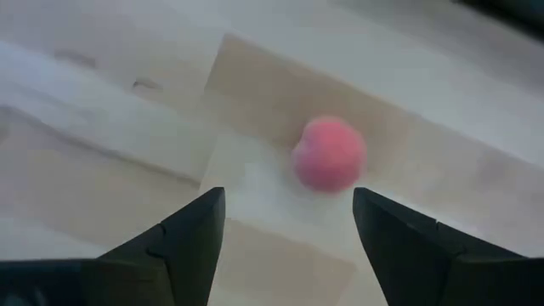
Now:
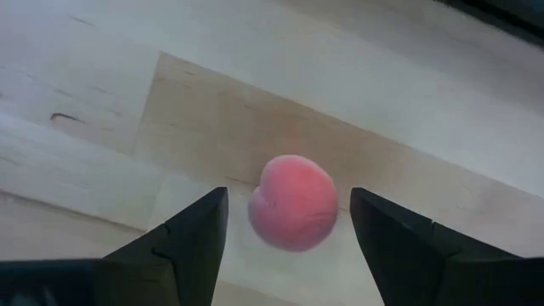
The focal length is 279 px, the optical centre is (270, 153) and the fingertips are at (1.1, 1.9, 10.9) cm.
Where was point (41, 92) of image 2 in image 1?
[124, 63]
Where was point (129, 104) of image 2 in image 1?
[196, 74]
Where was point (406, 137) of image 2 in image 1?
[419, 107]
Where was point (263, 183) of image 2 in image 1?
[304, 139]
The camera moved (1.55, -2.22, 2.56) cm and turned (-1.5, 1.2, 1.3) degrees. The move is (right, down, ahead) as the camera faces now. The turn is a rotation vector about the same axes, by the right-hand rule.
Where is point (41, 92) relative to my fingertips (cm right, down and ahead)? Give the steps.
In image 1: (124, 63)
Lens distortion: small
Corrected for the turn = (124, 63) rotated by (1.5, -1.2, -1.3) degrees = (113, 57)
Parallax in x = 113 - 41 = 72 px
Pixels from centre = 113 - 270 = -157 px
Depth = (focal length * move right - pixels from centre * move ahead) / parallax = (279 * 1.55 - (-157) * 2.56) / 72 = (432.45 - (-401.92)) / 72 = 834.37 / 72 = 11.6 cm
Right of the camera ≈ -9.7 cm
Down from the camera ≈ -2.6 cm
Offset = (right, down, depth) - fingertips = (-9.7, -2.6, 11.6) - (1.1, 1.9, 10.9) = (-10.8, -4.5, 0.7) cm
Is that point where the fingertips would close? no
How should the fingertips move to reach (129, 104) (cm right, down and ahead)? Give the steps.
In image 1: (196, 74)
Lens distortion: small
Corrected for the turn = (196, 74) rotated by (1.5, -1.2, -1.3) degrees = (187, 67)
Parallax in x = 187 - 129 = 58 px
Pixels from centre = 187 - 270 = -83 px
Depth = (focal length * move right - pixels from centre * move ahead) / parallax = (279 * 1.55 - (-83) * 2.56) / 58 = (432.45 - (-212.48)) / 58 = 644.93 / 58 = 11.1 cm
Right of the camera = (x - centre x) * depth / focal length = (129 - 270) * 11.1 / 279 = -5.6 cm
Down from the camera = (y - centre y) * depth / focal length = (104 - 153) * 11.1 / 279 = -1.9 cm
Offset = (right, down, depth) - fingertips = (-5.6, -1.9, 11.1) - (1.1, 1.9, 10.9) = (-6.7, -3.8, 0.2) cm
Is that point where the fingertips would close? no
